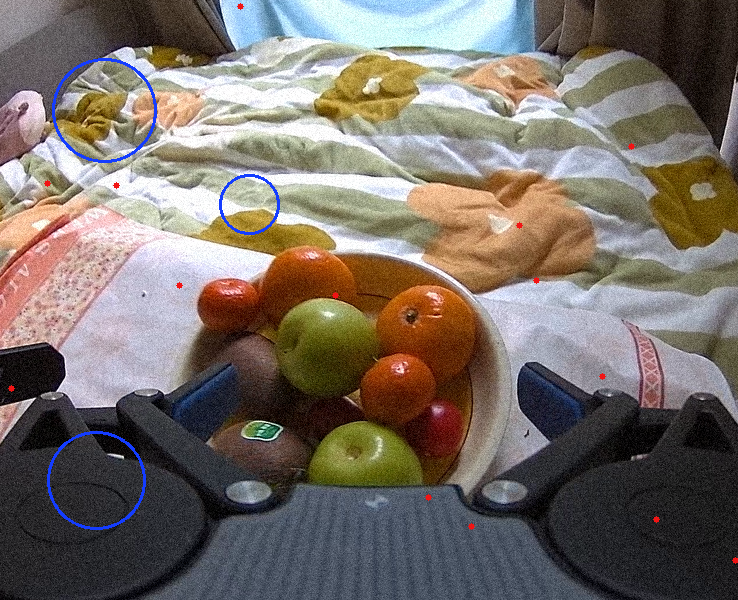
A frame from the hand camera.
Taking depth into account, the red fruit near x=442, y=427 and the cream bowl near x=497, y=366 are 46mm apart.
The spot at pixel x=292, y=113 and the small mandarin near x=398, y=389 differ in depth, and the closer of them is the small mandarin near x=398, y=389.
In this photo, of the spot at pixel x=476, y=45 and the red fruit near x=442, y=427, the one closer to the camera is the red fruit near x=442, y=427.
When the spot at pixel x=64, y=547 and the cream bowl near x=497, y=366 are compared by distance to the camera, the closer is the spot at pixel x=64, y=547.
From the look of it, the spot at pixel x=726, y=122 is 843mm from the camera.
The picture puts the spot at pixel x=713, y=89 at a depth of 812mm.
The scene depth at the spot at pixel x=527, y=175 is 650mm.
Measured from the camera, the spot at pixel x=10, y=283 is 386mm away.
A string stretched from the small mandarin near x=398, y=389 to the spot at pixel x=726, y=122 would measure 1299mm.
